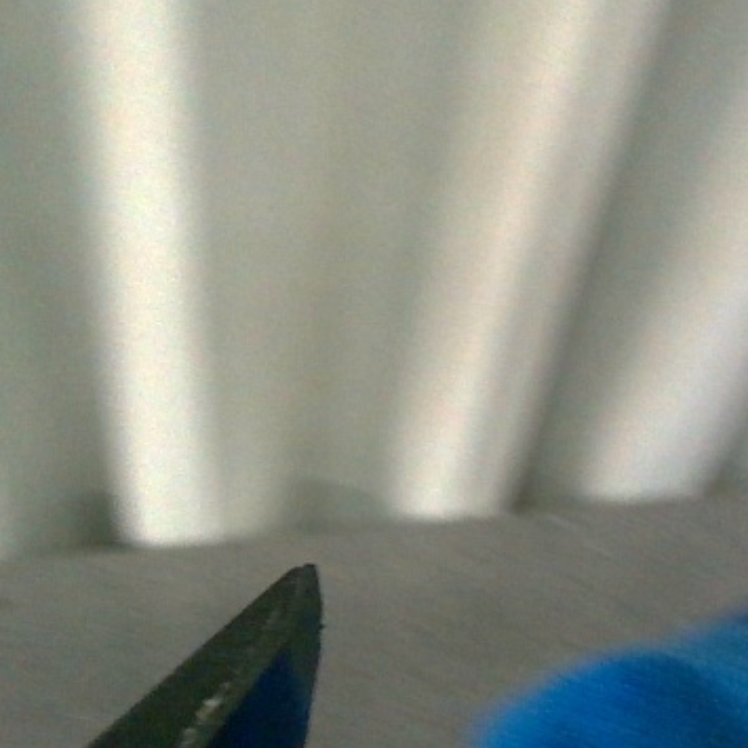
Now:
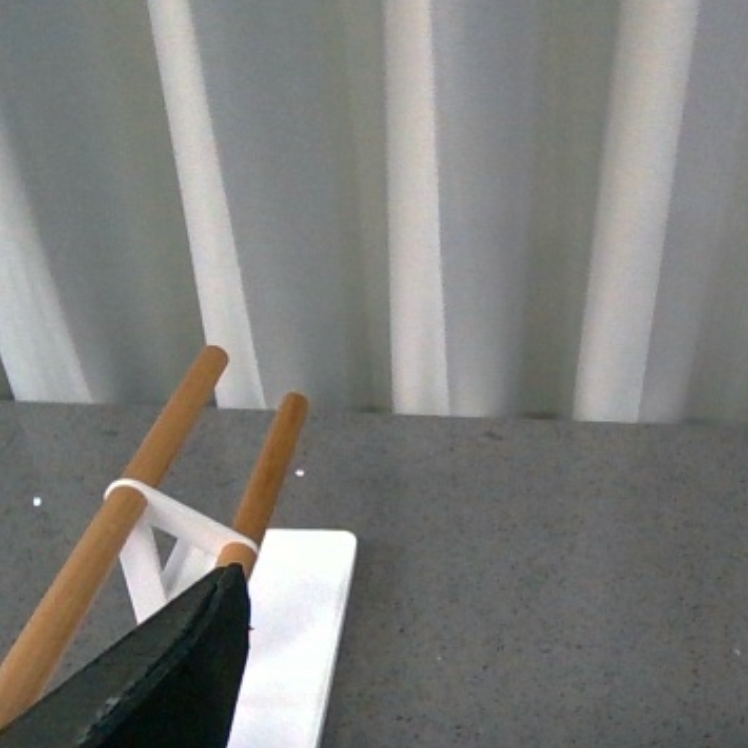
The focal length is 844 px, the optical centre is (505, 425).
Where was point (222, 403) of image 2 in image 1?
out of view
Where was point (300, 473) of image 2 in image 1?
out of view
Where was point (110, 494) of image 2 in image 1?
out of view
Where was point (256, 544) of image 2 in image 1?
out of view
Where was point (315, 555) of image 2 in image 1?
out of view
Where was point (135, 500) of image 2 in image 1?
out of view
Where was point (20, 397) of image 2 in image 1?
out of view
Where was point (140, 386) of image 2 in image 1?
out of view
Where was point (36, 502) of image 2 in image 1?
out of view
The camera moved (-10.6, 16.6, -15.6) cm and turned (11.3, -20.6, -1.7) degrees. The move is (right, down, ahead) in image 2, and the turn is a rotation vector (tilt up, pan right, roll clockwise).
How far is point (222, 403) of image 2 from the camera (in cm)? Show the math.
In image 1: out of view, so can't triangulate
Estimated depth ≈ 66.8 cm
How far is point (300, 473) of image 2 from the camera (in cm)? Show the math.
In image 1: out of view, so can't triangulate
Estimated depth ≈ 59.8 cm
